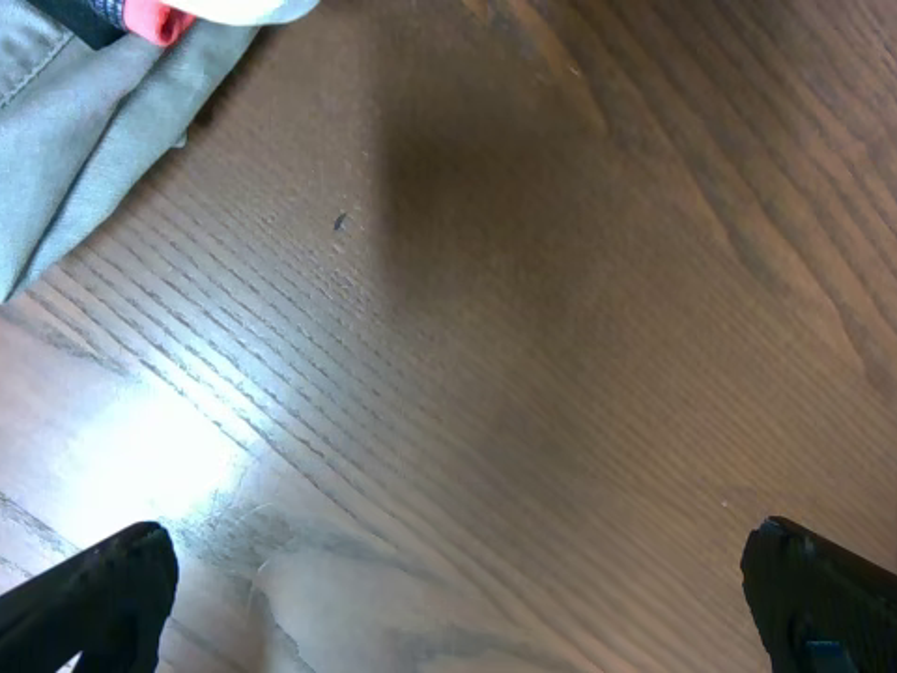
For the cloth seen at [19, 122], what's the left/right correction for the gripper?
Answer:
My estimate is 117 millimetres left.
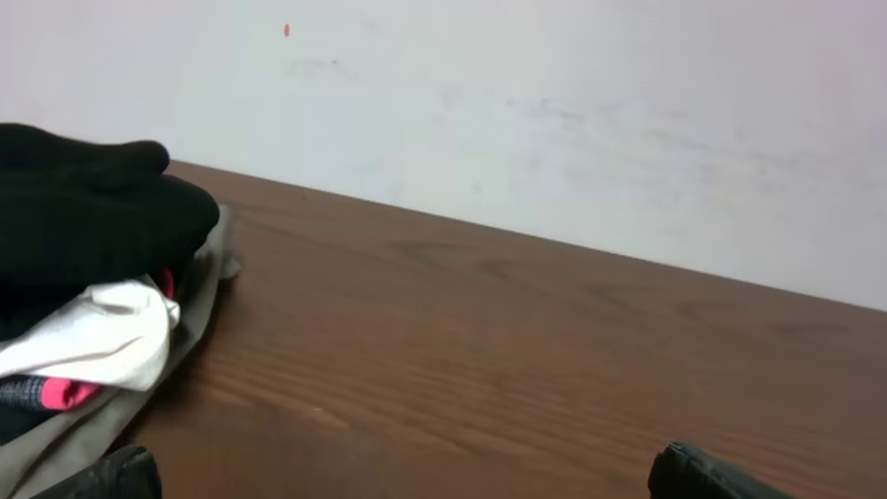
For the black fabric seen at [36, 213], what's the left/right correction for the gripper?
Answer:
My estimate is 157 millimetres left.
